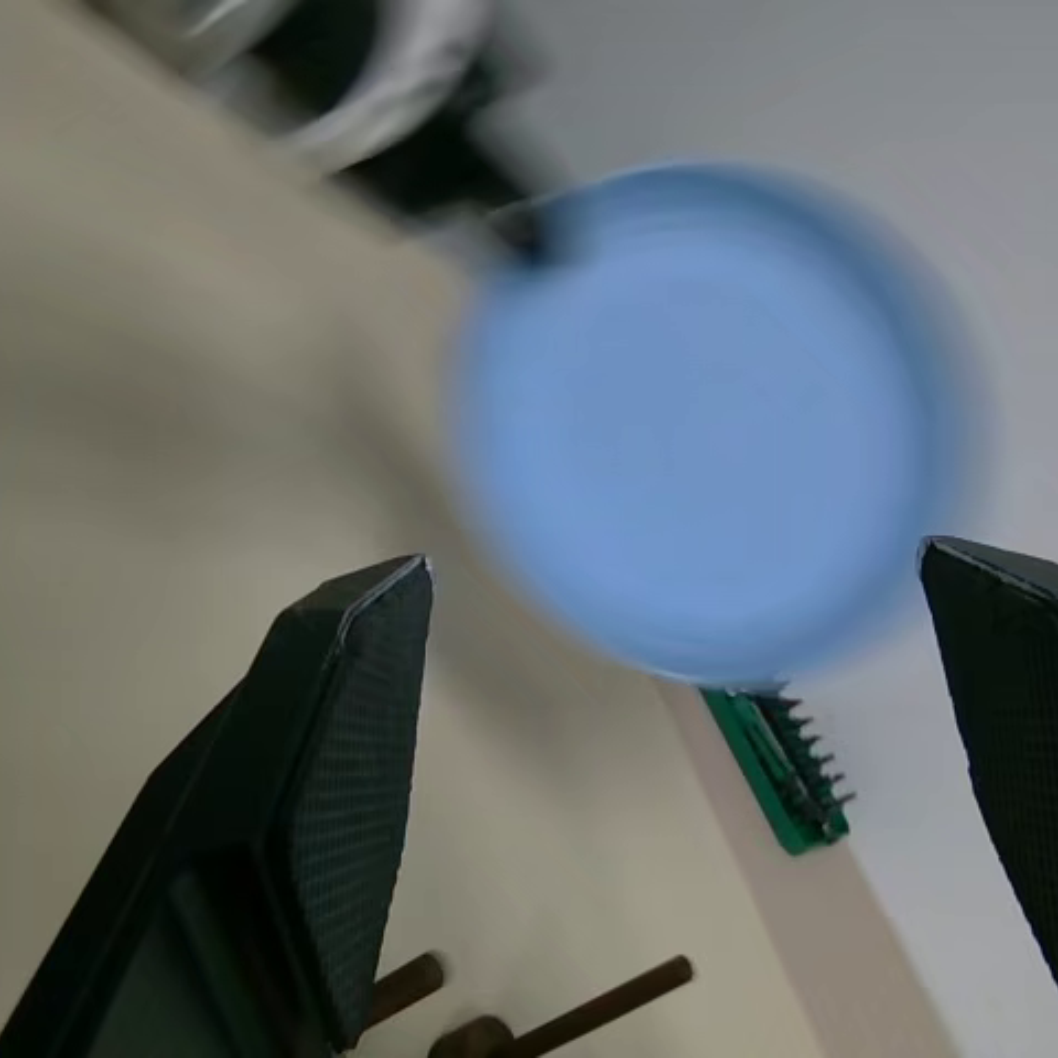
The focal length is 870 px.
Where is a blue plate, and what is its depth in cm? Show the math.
Pixel: (706, 441)
Opposite edges: (467, 329), (940, 510)
Size in the image = √((940 − 467)² + (510 − 329)²) = 506 px
True size ≈ 17.6 cm
Depth = focal length × true size ÷ size in the image = 870 × 17.6 ÷ 506 = 30.3 cm
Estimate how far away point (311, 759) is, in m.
0.06
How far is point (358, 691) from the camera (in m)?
0.07
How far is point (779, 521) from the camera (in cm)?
30.3
